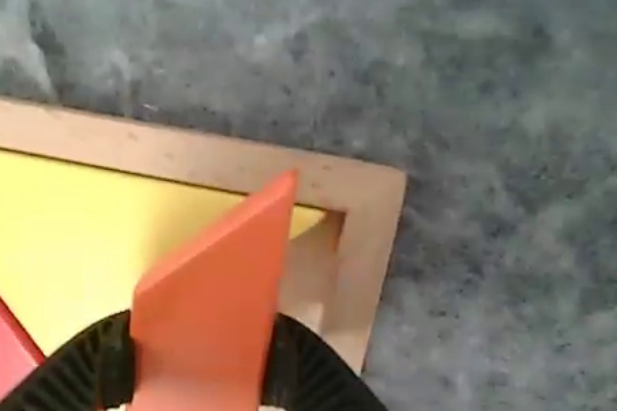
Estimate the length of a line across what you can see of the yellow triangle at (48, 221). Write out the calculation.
Real span ~ 4.1 cm
Edge pixels: (27, 333), (60, 160)
Span in the image = sqrt((60 - 27)**2 + (333 - 160)**2) = 176 px
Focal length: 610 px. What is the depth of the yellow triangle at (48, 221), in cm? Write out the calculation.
Distance from the camera = focal length * real span / span in the image = 610 * 4.1 / 176 = 14.2 cm
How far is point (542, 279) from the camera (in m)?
0.13
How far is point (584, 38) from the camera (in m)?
0.12
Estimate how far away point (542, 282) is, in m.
0.13
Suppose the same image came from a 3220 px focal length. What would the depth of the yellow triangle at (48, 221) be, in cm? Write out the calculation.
Distance from the camera = focal length * real span / span in the image = 3220 * 4.1 / 176 = 75.0 cm
